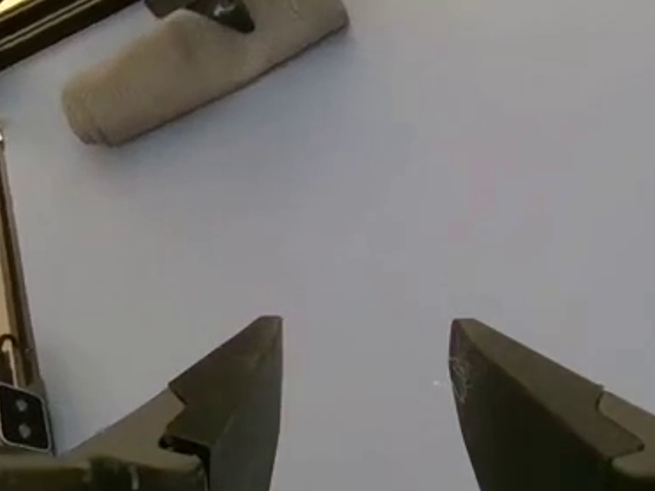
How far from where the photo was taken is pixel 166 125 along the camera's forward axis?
55.4 centimetres

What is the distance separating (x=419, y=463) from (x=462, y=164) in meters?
0.226

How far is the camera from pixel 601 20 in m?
0.496

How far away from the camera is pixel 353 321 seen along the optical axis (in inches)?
15.53

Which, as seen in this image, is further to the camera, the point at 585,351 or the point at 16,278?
the point at 16,278

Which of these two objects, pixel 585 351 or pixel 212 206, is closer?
pixel 585 351

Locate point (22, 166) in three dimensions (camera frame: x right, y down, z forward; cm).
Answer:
(-31.5, -8.2, 57.4)

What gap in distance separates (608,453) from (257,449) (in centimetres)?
4.8

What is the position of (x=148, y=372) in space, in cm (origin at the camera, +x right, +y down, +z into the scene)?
(-13.0, 9.2, 41.0)

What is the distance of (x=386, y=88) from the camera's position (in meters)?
0.512

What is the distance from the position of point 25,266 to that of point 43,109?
216 millimetres

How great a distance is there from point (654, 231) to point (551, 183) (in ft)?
0.241

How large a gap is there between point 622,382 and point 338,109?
0.313 metres

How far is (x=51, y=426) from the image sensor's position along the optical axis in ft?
1.314

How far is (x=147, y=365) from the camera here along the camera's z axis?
413mm

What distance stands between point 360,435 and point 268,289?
0.423 feet

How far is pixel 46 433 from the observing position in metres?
0.384

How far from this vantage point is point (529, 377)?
0.079 m

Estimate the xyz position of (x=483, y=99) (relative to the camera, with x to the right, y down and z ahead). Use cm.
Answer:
(12.9, -12.2, 47.8)

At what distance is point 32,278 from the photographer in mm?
485
